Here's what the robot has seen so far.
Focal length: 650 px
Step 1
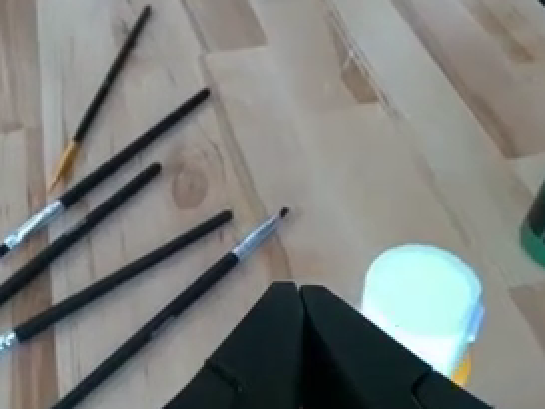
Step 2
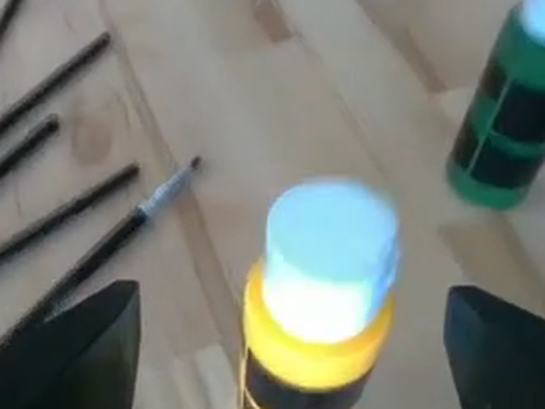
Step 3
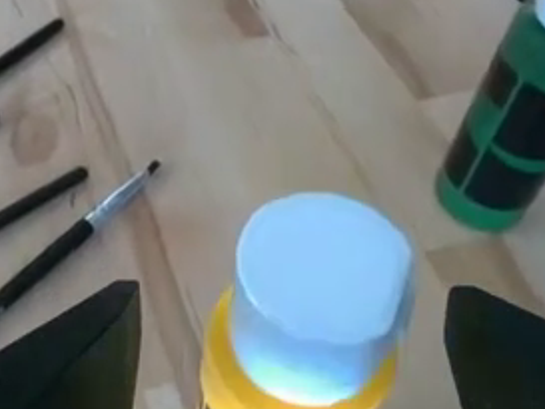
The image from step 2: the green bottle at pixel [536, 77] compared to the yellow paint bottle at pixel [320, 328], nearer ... the yellow paint bottle
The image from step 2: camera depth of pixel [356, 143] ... 282 millimetres
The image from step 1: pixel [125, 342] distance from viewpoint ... 246 millimetres
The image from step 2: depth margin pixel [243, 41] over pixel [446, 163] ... 49 millimetres
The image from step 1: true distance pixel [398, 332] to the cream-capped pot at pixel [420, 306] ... 8 millimetres
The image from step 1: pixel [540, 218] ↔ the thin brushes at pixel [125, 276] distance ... 172 millimetres
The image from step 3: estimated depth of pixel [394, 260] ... 95 millimetres
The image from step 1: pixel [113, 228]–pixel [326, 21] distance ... 199 millimetres
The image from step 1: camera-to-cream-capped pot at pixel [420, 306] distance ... 144 millimetres
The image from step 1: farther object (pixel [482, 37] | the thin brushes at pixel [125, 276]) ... pixel [482, 37]
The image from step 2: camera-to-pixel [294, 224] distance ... 127 millimetres
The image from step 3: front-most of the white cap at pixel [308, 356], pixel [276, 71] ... the white cap at pixel [308, 356]
